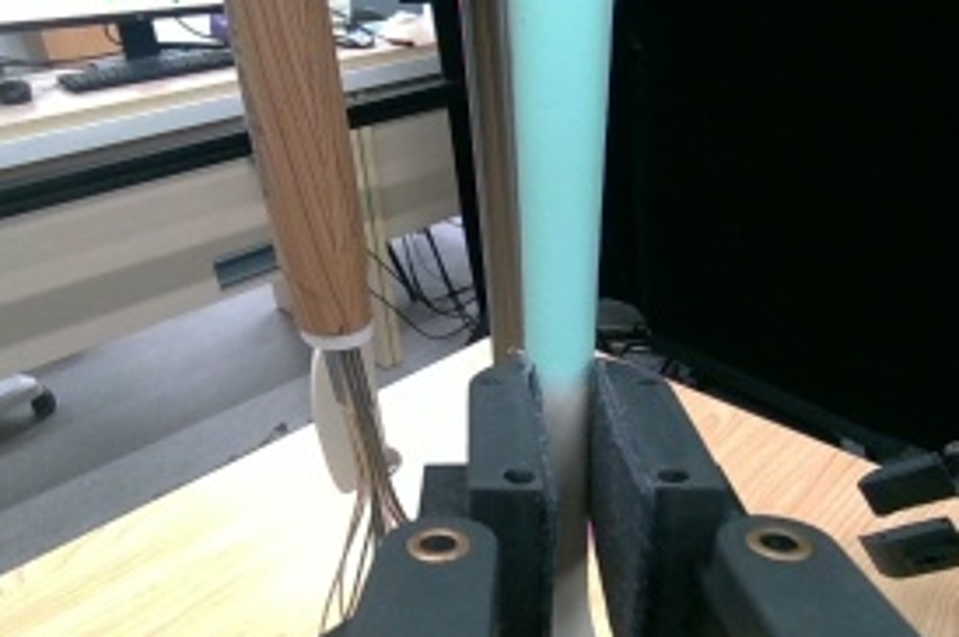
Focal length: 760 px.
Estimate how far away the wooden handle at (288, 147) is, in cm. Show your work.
Physical size ≈ 1.7 cm
Edge pixels: (257, 154), (347, 137)
Size in pixels = sqrt((347 - 257)^2 + (154 - 137)^2) = 92 px
Depth = focal length * physical size / size in pixels = 760 * 1.7 / 92 = 14.0 cm
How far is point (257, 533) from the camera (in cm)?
53.1
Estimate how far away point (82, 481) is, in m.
1.602
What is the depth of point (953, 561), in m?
0.328
